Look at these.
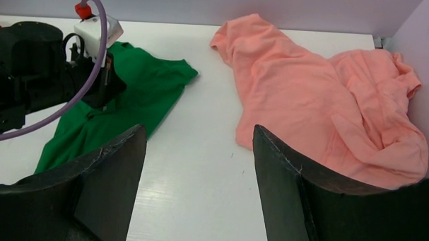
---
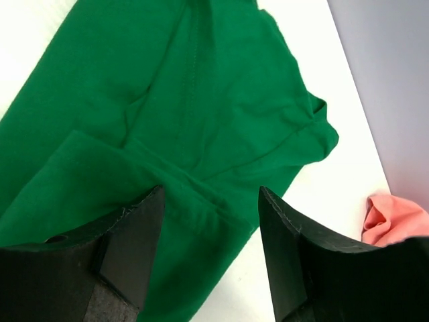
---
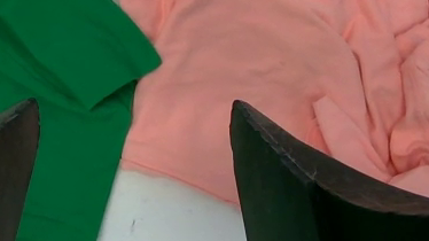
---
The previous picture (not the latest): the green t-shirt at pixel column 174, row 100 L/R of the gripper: left
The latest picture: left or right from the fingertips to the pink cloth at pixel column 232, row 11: right
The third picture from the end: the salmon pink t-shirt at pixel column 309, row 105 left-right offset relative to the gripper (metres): right 0.194
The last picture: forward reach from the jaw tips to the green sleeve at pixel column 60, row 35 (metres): 0.169
